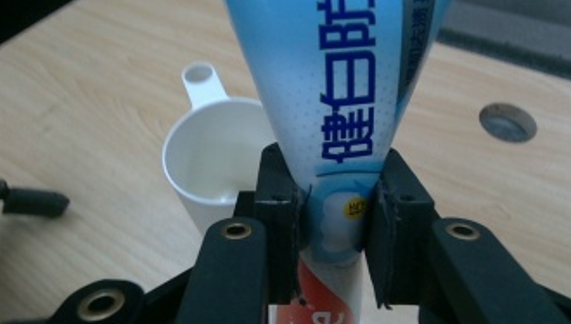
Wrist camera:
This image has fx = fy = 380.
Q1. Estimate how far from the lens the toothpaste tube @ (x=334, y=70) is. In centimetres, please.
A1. 6.8 cm

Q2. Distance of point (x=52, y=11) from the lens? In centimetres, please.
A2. 140.5 cm

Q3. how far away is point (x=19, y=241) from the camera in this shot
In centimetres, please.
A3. 29.6 cm

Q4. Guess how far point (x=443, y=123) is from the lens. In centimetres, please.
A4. 34.0 cm

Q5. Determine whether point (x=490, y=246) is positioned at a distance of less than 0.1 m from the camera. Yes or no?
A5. Yes

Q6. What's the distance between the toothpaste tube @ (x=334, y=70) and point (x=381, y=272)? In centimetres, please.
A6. 4.4 cm

